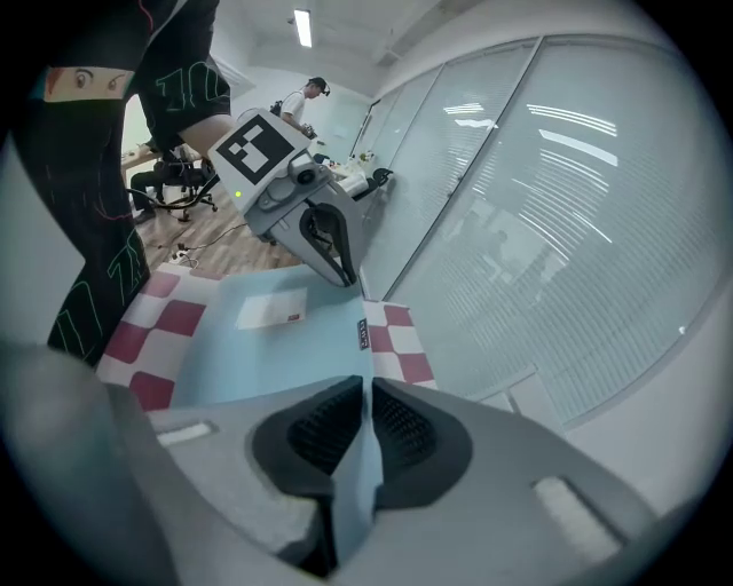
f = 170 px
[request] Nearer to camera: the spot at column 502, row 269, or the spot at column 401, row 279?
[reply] the spot at column 502, row 269
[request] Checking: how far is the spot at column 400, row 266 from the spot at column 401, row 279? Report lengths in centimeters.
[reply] 10.5cm
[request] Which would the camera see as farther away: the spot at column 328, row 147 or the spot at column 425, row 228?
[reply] the spot at column 328, row 147
